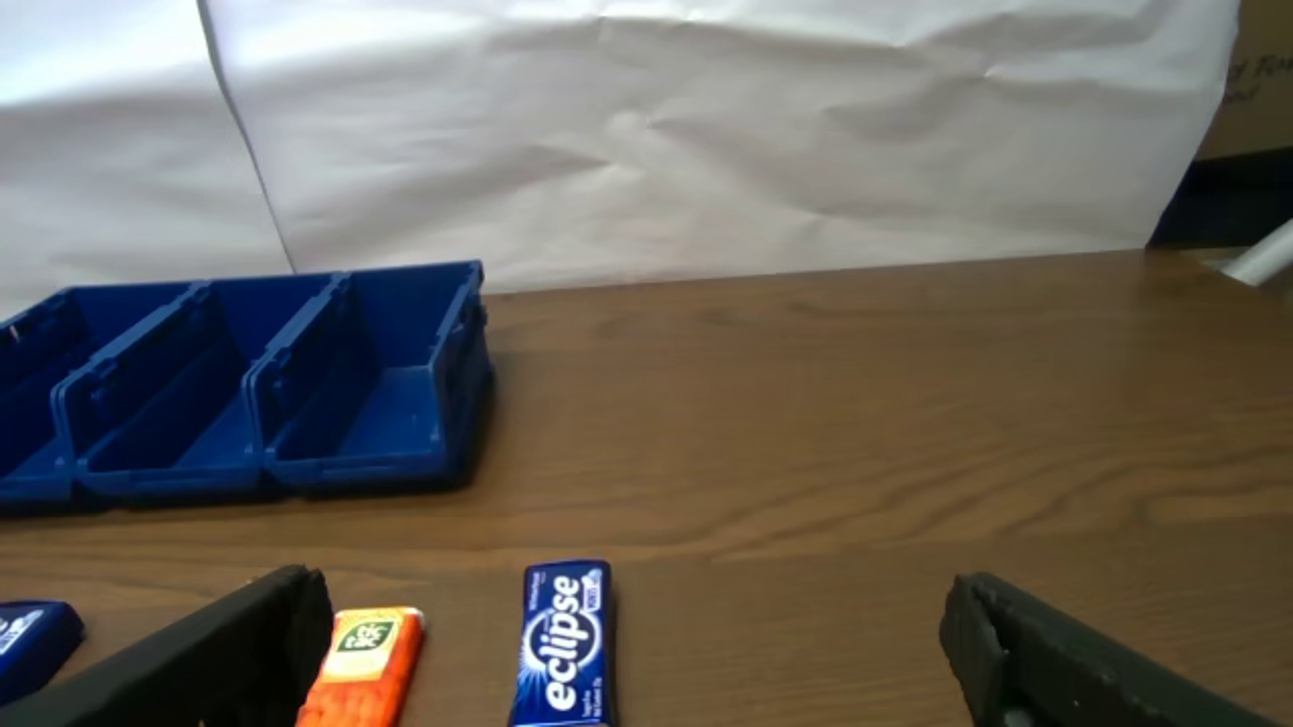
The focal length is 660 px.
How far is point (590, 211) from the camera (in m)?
0.578
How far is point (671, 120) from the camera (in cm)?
54.2
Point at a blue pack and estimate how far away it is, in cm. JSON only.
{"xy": [568, 633], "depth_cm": 26.5}
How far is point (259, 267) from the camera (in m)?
0.585
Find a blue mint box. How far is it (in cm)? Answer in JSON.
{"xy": [43, 629], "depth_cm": 28.3}
